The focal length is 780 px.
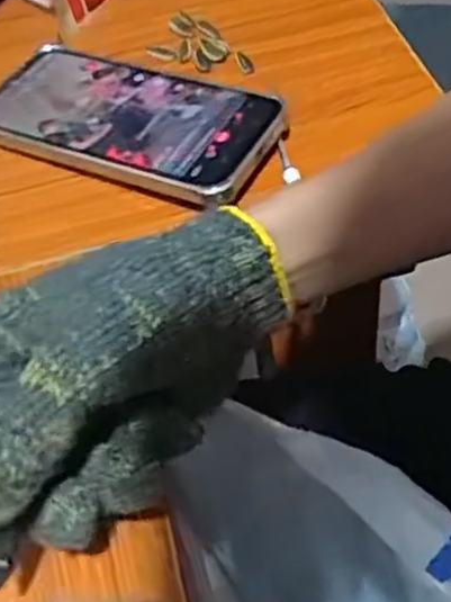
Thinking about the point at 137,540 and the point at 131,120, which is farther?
the point at 131,120

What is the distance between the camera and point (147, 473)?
0.884ft

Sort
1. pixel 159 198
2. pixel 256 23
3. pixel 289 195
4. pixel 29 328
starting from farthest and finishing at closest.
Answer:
pixel 256 23
pixel 159 198
pixel 289 195
pixel 29 328

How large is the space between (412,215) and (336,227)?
37mm

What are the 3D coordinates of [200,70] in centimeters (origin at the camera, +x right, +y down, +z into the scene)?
(-1.5, -13.9, 47.2)

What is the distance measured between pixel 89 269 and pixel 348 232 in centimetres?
10.5

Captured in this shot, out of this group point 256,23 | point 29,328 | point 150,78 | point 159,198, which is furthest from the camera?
point 256,23

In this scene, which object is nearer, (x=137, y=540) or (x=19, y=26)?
(x=137, y=540)

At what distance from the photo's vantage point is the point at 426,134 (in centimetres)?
31.5

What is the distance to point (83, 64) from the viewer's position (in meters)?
0.461

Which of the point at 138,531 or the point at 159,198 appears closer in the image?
the point at 138,531

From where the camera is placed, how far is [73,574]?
0.952ft

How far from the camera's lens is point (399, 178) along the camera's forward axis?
313mm

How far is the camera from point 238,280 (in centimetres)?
27.5

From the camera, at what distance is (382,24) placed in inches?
18.93

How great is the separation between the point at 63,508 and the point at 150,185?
18.5 centimetres

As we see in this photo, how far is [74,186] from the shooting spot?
42.0cm

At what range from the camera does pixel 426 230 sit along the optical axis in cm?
32.7

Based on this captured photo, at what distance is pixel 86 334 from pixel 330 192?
0.113 metres

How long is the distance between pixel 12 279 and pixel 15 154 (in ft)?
0.290

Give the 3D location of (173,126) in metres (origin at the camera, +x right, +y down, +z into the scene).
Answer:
(-0.027, -0.092, 0.412)

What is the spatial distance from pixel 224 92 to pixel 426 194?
0.515ft

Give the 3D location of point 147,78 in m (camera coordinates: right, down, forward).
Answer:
(-0.044, -0.126, 0.447)
